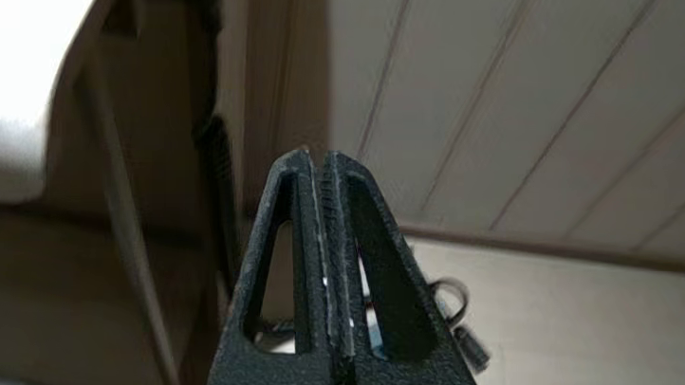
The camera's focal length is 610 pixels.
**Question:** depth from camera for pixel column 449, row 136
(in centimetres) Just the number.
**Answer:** 86.6

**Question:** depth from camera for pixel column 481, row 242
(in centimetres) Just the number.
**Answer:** 110.7

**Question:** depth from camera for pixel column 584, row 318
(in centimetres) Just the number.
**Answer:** 106.4

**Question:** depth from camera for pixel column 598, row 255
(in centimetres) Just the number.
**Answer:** 111.4

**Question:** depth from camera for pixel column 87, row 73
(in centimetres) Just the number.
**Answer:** 26.4

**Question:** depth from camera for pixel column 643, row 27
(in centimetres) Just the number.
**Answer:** 68.6

